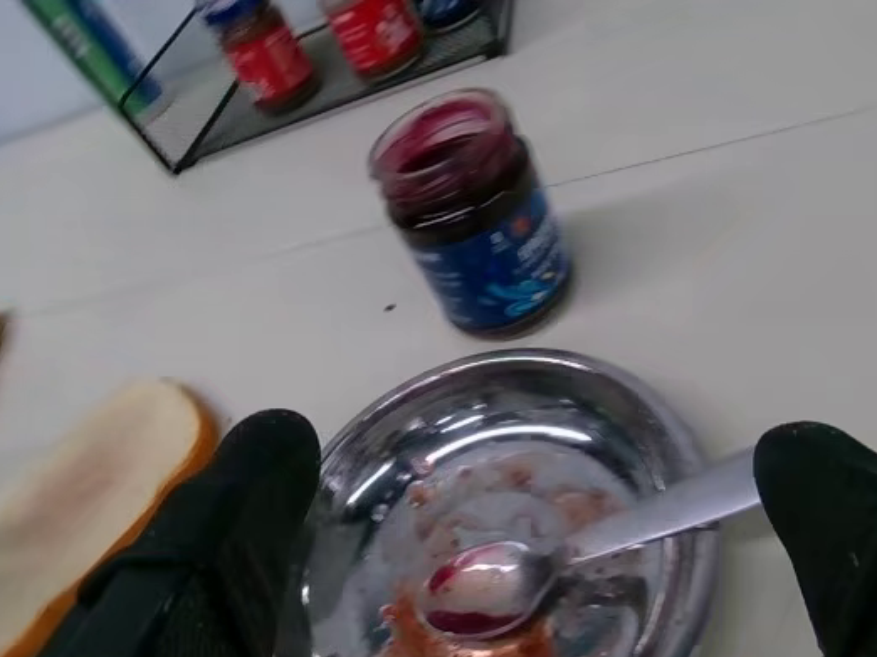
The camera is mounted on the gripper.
Operator: Checking: how far is the open jar at <472, 214> from my camera right now? (Unit: m) Just the number.
Robot: 0.231
Operator: To grasp the open jar at <472, 214>, what opening width is needed? (Unit: m) Just the number.
Robot: 0.053
Operator: So how far away from us is the spoon at <519, 573> in this picture? (Unit: m) Just the number.
Robot: 0.206
Operator: How much does the open jar at <472, 214> measure along its longest side? (Unit: m) Just the number.
Robot: 0.093
